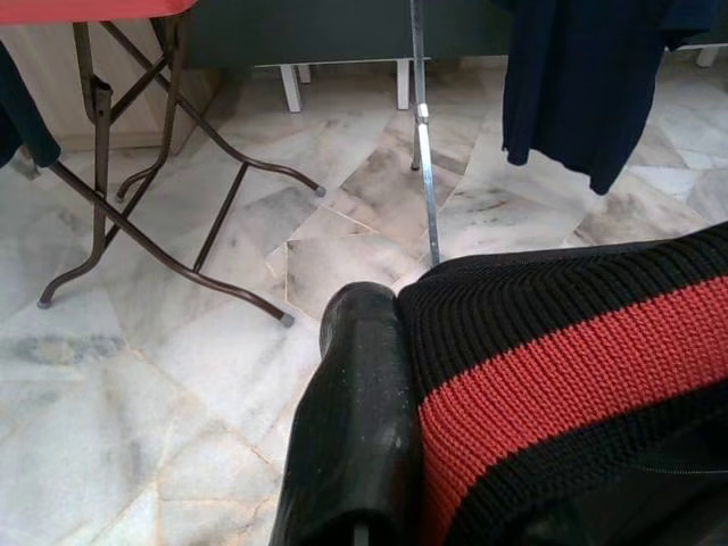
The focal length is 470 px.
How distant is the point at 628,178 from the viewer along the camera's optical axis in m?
1.232

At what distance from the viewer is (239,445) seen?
0.825m

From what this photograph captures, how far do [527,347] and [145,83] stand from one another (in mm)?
1006

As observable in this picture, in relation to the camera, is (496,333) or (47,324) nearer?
(496,333)

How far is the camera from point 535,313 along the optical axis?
0.062m

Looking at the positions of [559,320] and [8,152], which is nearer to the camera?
[559,320]

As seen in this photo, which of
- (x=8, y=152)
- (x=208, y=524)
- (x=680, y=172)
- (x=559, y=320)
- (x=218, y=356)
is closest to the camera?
(x=559, y=320)

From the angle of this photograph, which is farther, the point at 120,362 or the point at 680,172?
the point at 680,172

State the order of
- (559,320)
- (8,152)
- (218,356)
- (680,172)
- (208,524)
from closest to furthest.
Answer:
(559,320)
(8,152)
(208,524)
(218,356)
(680,172)

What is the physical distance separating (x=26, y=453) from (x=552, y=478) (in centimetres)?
107.0

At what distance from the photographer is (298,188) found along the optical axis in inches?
51.01

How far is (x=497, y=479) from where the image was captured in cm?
6.2

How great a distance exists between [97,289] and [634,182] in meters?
1.394

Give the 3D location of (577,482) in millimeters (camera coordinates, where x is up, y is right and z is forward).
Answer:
(-28, 28, 61)

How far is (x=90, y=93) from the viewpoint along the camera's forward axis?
0.728 m

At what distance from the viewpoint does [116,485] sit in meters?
0.798

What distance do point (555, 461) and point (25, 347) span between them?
1.221 metres

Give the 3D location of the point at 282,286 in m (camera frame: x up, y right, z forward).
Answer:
(-0.034, -0.195, 1.045)

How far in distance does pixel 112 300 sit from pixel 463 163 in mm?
990

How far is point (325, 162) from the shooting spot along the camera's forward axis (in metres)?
1.379

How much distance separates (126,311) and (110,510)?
0.429m

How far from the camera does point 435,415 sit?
61 mm

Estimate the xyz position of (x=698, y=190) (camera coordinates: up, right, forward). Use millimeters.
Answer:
(209, 857, 1181)
